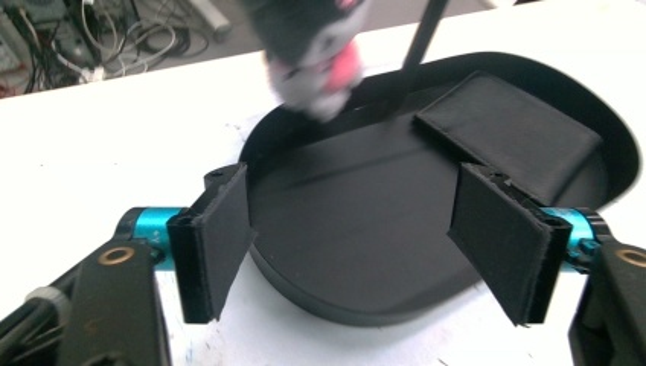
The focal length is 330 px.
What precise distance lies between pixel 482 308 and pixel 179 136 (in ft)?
0.73

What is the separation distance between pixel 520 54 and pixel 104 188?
1.301 feet

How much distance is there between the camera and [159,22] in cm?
134.2

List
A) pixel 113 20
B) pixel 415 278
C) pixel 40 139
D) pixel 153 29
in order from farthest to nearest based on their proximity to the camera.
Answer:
pixel 153 29 > pixel 113 20 > pixel 40 139 > pixel 415 278

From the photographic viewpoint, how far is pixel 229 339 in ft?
0.53

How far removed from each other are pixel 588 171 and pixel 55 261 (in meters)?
0.36

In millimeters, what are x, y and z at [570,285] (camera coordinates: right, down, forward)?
(151, 63, 200)

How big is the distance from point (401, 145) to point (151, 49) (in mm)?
1311

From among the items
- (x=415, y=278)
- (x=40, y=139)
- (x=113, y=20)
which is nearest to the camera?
(x=415, y=278)

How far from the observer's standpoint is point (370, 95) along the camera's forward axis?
0.828 feet

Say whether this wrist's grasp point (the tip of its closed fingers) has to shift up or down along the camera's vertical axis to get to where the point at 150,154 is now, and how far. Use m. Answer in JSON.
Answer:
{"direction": "up", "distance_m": 0.026}

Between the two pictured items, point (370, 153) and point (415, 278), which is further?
point (370, 153)

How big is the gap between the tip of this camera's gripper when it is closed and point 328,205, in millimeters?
98

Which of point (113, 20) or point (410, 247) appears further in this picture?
point (113, 20)

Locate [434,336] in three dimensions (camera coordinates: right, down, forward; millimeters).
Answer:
(59, 81, 175)

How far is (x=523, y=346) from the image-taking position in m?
0.18

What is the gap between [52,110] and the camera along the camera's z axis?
23.5cm

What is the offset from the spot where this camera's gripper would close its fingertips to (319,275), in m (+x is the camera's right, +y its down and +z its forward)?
(-0.012, 0.044, 0.072)

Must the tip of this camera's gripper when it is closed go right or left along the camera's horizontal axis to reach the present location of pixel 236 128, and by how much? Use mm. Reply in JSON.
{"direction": "left", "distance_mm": 73}

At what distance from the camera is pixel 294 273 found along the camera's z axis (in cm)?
18.4

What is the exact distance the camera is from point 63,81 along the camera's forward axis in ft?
3.45

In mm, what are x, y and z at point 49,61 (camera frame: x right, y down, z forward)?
(-876, -389, 1050)

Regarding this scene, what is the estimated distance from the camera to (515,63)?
0.930ft

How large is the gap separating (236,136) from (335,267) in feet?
0.39

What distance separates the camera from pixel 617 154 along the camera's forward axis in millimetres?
246

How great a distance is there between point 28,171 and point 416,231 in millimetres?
244

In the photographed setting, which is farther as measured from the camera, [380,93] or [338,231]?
[380,93]
